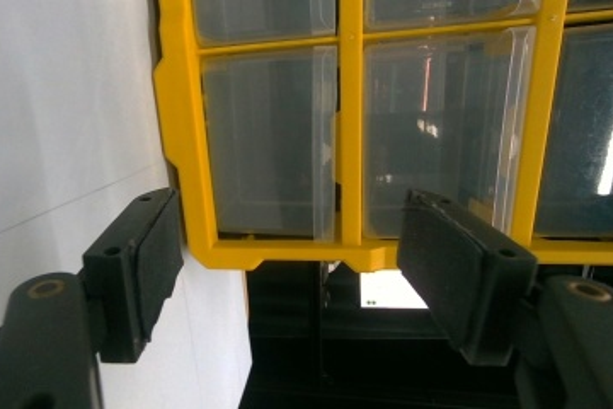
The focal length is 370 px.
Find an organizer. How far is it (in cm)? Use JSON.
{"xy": [327, 115], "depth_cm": 21.0}
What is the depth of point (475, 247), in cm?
7.4
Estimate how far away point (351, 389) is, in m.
1.148
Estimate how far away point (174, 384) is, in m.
0.241
